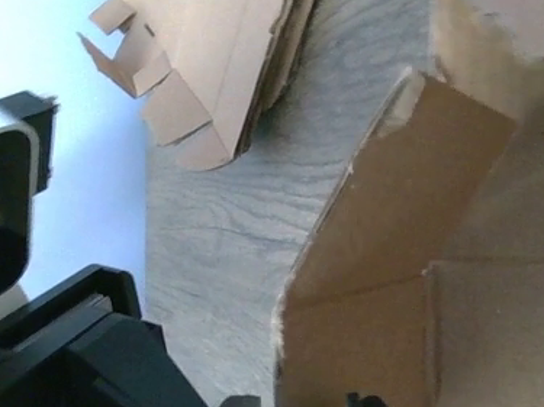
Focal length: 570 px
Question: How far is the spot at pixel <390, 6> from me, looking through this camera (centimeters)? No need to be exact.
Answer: 28 cm

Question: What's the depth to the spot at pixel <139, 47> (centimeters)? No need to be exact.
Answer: 57 cm

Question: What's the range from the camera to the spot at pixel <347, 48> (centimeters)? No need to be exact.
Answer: 31 cm

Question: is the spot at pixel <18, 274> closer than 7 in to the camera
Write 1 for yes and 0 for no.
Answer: 1

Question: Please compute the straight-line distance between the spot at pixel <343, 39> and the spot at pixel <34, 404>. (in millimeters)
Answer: 251 mm

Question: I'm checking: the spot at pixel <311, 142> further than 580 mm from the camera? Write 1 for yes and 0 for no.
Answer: 0

